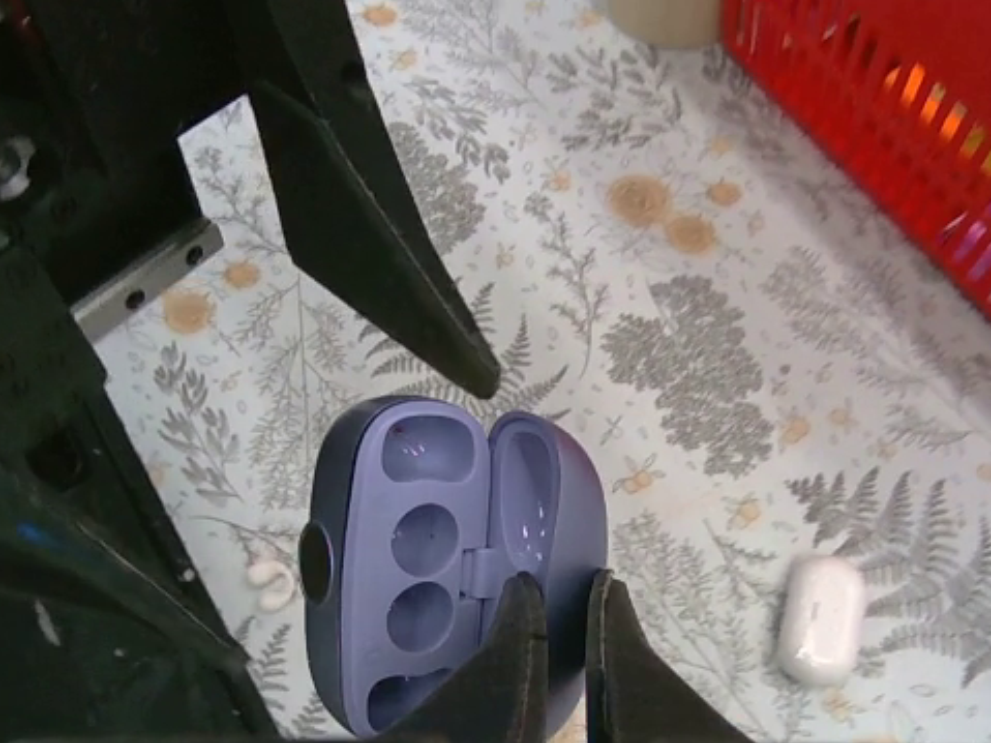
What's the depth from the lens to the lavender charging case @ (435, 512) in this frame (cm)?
14.8 centimeters
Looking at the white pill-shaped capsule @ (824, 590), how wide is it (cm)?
3.8 centimeters
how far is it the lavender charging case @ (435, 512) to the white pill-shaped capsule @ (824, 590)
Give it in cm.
30.8 centimeters
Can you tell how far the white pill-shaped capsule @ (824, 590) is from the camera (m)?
0.412 meters
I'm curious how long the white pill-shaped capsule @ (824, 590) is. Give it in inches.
2.6 inches
